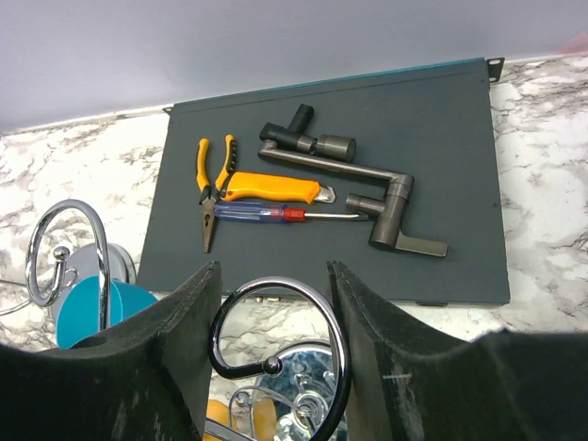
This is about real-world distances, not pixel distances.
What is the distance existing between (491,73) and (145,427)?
0.515 metres

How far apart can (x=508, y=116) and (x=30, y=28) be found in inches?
25.45

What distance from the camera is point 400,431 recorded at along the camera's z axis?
0.062 metres

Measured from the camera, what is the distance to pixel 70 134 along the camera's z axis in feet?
2.318

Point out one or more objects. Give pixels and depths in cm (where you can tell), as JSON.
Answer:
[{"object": "hook ring", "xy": [283, 325]}, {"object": "orange knife", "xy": [272, 189], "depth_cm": 45.0}, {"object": "screwdriver", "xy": [281, 212], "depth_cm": 43.5}]

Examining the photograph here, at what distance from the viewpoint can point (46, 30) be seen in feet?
1.664

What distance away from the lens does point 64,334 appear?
360 mm

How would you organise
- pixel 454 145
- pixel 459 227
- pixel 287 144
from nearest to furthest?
1. pixel 459 227
2. pixel 454 145
3. pixel 287 144

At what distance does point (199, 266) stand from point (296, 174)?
169 millimetres

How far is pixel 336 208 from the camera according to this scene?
17.01 inches

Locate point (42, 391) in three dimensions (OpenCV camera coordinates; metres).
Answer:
(-0.031, 0.021, 0.045)

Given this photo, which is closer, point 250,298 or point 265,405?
point 265,405

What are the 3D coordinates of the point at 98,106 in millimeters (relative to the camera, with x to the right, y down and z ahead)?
(-361, -210, 677)

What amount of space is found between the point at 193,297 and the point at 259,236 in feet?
1.154

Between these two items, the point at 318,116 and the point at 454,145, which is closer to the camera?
the point at 454,145

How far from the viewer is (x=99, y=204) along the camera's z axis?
621mm

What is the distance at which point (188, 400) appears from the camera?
0.302ft

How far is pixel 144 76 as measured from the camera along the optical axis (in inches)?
22.85
